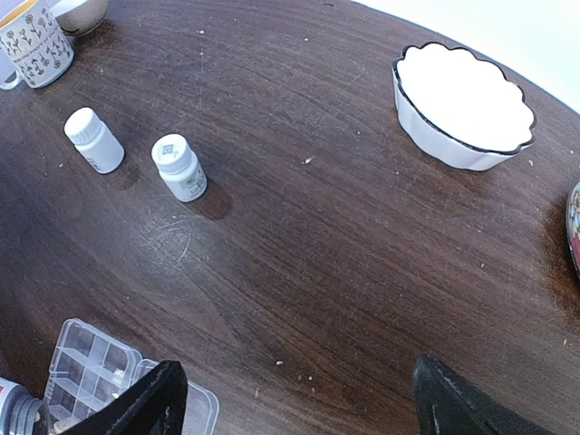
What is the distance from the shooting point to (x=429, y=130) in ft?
0.687

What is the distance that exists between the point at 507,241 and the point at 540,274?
1.68 inches

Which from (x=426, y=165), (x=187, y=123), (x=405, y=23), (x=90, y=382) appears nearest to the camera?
(x=90, y=382)

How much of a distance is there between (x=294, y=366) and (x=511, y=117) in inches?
10.86

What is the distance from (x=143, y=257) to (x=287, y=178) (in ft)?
0.411

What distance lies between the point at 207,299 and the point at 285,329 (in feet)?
0.181

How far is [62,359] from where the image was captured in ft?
0.533

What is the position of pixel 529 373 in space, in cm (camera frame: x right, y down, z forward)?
(17.6, 11.8, 16.1)

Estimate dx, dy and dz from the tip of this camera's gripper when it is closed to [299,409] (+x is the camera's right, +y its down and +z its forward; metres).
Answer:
(0.001, 0.065, 0.072)

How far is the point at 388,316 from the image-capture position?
18.8cm

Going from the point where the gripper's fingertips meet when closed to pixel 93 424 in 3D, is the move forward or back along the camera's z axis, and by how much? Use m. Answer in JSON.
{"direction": "back", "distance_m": 0.041}

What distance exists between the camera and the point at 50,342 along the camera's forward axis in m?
0.178

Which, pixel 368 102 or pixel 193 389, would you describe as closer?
pixel 193 389

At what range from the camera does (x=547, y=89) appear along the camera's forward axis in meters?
0.309

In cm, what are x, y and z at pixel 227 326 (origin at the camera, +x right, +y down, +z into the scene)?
(-4.3, 7.2, 18.8)

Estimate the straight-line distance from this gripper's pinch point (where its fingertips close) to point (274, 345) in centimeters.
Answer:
9.6

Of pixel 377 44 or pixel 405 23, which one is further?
pixel 405 23

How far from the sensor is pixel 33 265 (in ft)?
0.673

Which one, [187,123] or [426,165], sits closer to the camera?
[426,165]

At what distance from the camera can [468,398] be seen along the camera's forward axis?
0.205ft

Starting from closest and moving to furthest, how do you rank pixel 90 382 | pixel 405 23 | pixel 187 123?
pixel 90 382 → pixel 187 123 → pixel 405 23

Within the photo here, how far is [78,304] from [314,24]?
1.285ft

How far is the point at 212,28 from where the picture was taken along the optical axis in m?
0.341

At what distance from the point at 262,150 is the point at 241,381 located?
0.571 ft

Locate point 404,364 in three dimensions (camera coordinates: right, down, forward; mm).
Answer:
(71, 97, 174)

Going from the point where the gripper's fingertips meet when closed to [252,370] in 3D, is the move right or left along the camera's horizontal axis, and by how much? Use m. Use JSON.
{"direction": "left", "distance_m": 0.028}

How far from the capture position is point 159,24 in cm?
36.0
